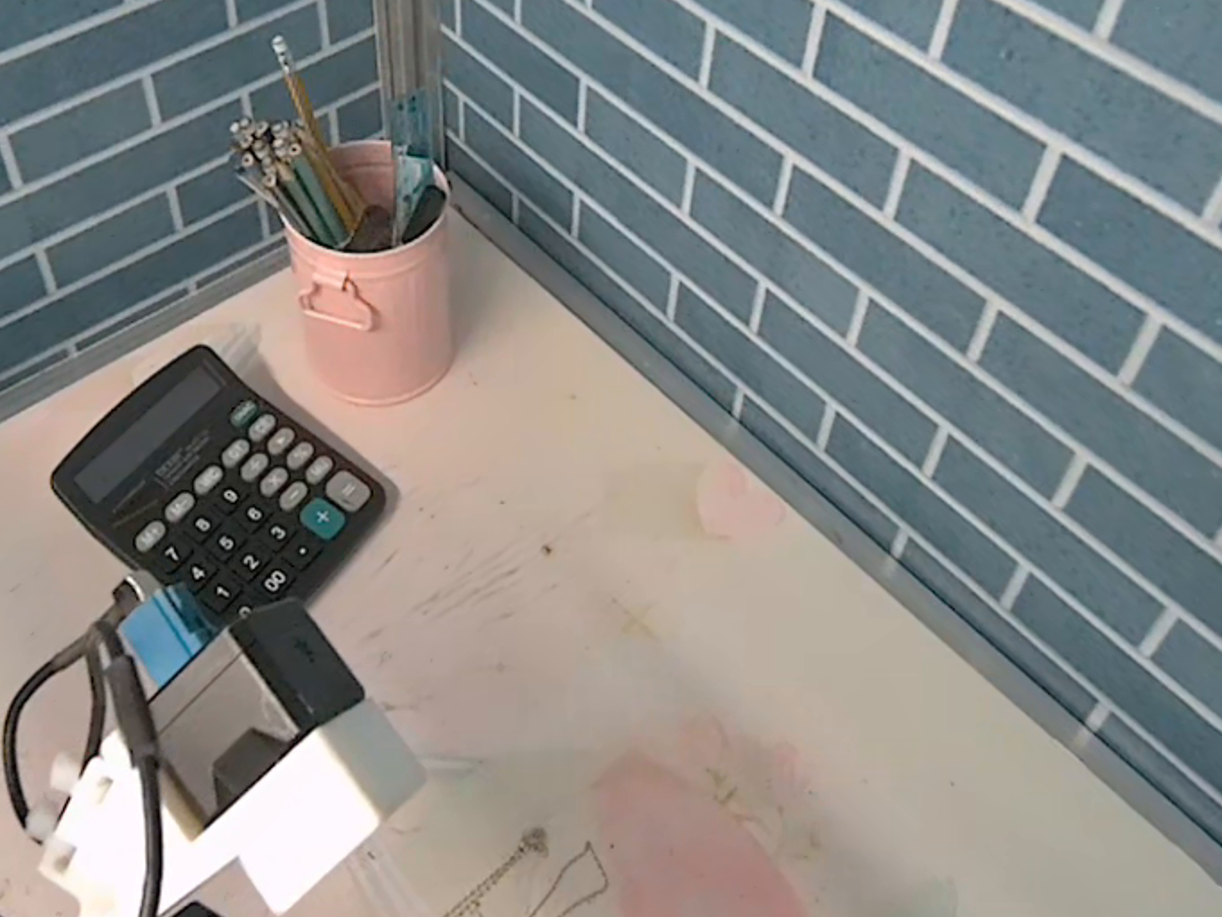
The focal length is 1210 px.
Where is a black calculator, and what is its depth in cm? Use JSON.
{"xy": [214, 492], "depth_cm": 65.9}
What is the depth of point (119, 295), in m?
0.82
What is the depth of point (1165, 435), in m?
0.50
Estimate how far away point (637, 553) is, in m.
0.67
